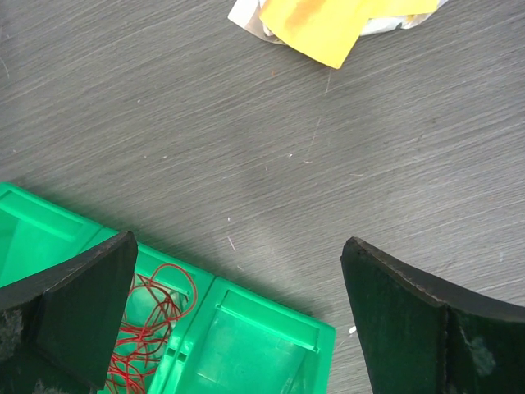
The picture puts the bin at pixel (245,345) at a depth of 14 in.
